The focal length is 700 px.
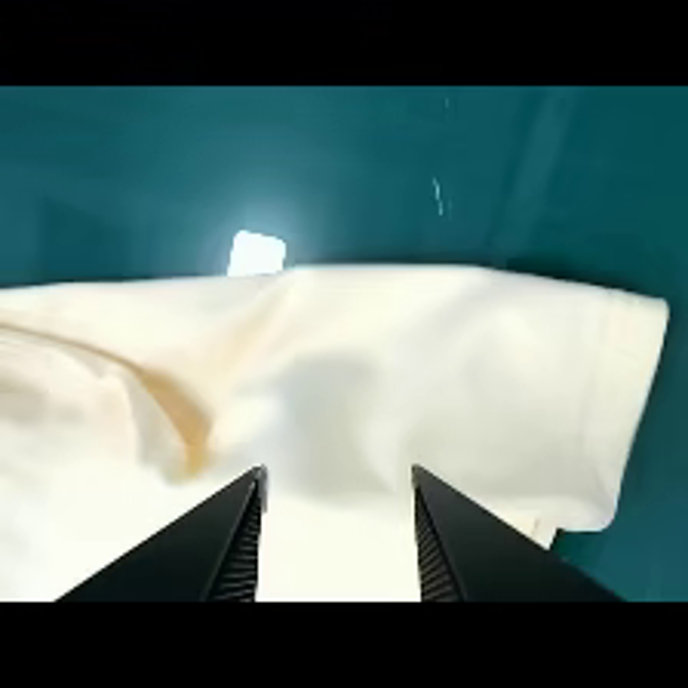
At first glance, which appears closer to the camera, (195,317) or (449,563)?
(449,563)

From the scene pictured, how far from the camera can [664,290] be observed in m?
0.235

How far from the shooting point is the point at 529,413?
23.6 cm

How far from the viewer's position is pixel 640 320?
225 millimetres

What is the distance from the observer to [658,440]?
24.3cm

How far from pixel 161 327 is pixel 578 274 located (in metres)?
0.146

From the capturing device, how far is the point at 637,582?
25.1cm

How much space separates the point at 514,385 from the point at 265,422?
86 millimetres

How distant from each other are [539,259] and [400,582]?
12.8 centimetres

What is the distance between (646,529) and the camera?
0.811 feet

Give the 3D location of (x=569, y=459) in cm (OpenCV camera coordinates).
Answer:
(9.2, 2.6, 23.8)

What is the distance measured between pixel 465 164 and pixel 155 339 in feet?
0.411

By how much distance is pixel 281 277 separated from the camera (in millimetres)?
240

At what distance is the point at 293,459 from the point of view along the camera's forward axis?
0.823 ft

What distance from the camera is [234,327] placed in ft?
0.814

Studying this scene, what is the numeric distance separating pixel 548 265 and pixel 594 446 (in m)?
0.063

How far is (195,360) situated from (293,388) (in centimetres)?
3.9

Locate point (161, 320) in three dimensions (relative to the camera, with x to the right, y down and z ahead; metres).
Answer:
(-0.049, -0.022, 0.251)

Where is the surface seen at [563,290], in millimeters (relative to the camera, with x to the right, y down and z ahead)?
(84, -29, 224)

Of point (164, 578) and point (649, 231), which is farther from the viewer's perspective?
point (649, 231)

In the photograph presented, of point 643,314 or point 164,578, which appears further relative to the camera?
point 643,314
